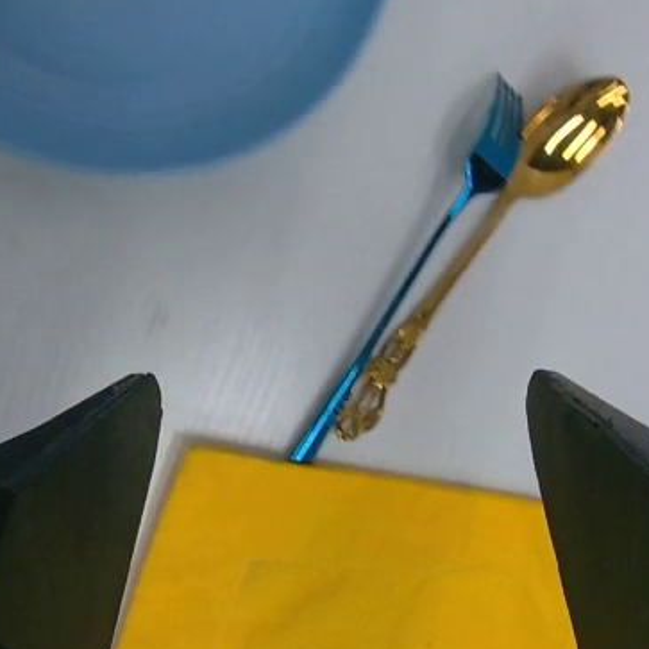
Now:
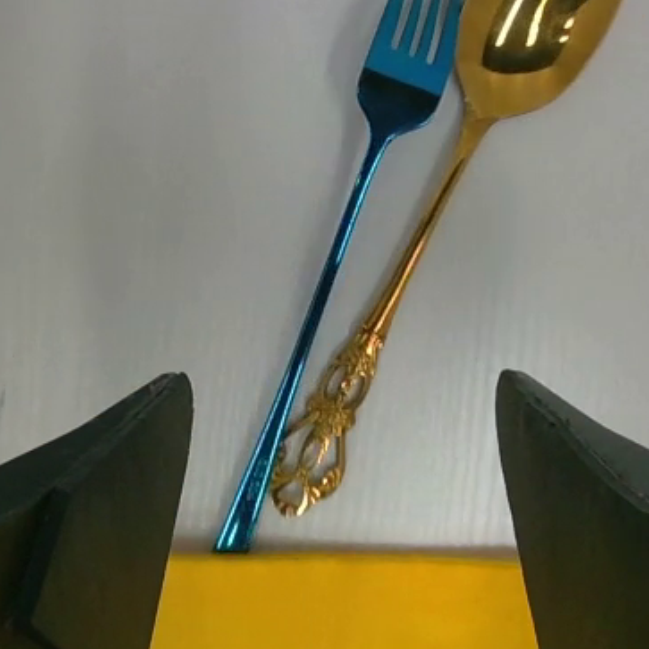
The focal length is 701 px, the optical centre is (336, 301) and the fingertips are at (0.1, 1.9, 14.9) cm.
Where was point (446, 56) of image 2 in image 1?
[514, 153]
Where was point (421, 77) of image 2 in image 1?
[498, 163]
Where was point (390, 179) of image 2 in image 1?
[456, 222]
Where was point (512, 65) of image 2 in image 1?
[547, 169]
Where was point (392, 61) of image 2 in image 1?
[488, 148]
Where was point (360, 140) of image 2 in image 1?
[450, 192]
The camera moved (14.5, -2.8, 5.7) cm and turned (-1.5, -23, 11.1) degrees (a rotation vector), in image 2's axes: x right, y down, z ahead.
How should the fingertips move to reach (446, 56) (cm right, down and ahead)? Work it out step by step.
Same point in image 1: (514, 153)
Lens distortion: small
Without the rotation = (514, 153) rotated by (1.5, 23, -11.1) degrees = (825, 31)
Shift in x = 825 - 446 = 379 px
Pixels from centre = 825 - 336 = 489 px
Depth = (focal length · move right - pixels from centre · move ahead) / shift = (701 · 14.5 - 489 · 5.7) / 379 = (10164.5 - 2787.3) / 379 = 7377.2 / 379 = 19.5 cm
Right of the camera = (x - centre x) · depth / focal length = (446 - 336) · 19.5 / 701 = 3.1 cm
Down from the camera = (y - centre y) · depth / focal length = (56 - 301) · 19.5 / 701 = -6.8 cm
From the fingertips = (right, down, depth) - fingertips = (3.1, -6.8, 19.5) - (0.1, 1.9, 14.9) = (3.0, -8.7, 4.6) cm
Between the fingers? no
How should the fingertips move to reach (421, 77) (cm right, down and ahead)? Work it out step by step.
Same point in image 1: (498, 163)
Lens distortion: small
Without the rotation = (498, 163) rotated by (1.5, 23, -11.1) degrees = (804, 49)
Shift in x = 804 - 421 = 383 px
Pixels from centre = 804 - 336 = 468 px
Depth = (focal length · move right - pixels from centre · move ahead) / shift = (701 · 14.5 - 468 · 5.7) / 383 = (10164.5 - 2667.6) / 383 = 7496.9 / 383 = 19.6 cm
Right of the camera = (x - centre x) · depth / focal length = (421 - 336) · 19.6 / 701 = 2.4 cm
Down from the camera = (y - centre y) · depth / focal length = (77 - 301) · 19.6 / 701 = -6.3 cm
From the fingertips = (right, down, depth) - fingertips = (2.4, -6.3, 19.6) - (0.1, 1.9, 14.9) = (2.3, -8.2, 4.7) cm
Between the fingers? no
